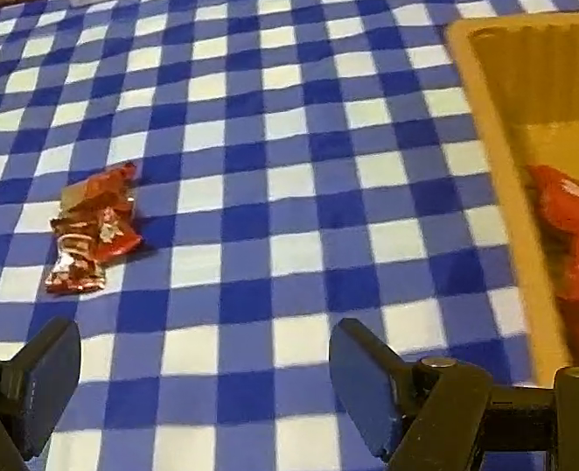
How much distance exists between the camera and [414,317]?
0.312 metres

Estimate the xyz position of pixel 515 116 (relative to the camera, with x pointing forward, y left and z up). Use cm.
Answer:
(38.5, -14.1, 7.0)

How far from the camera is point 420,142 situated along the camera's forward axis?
0.395 metres

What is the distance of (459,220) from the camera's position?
1.144ft

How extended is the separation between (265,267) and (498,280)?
0.121 meters

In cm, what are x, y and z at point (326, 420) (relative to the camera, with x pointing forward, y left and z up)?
(28.2, -1.8, -8.2)

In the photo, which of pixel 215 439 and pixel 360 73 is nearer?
pixel 215 439

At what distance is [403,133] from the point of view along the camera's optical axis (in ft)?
1.319

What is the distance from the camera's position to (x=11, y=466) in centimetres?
6.6

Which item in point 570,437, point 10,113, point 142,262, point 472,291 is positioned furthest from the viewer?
point 10,113

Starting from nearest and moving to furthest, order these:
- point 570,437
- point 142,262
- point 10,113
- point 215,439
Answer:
1. point 570,437
2. point 215,439
3. point 142,262
4. point 10,113

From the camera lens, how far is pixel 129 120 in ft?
1.469

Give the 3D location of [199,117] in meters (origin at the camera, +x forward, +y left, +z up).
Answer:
(0.439, 0.061, 0.080)

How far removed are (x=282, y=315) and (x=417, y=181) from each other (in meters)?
0.115

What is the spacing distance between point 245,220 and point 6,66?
30.7cm

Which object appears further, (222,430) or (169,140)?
(169,140)

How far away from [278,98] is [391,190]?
118 millimetres

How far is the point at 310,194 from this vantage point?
376 mm

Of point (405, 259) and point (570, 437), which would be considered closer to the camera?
point (570, 437)

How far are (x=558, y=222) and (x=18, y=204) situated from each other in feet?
1.071

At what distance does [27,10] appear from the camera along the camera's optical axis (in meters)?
0.595

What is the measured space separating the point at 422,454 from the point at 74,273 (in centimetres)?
30.8

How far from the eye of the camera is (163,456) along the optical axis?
27.8cm
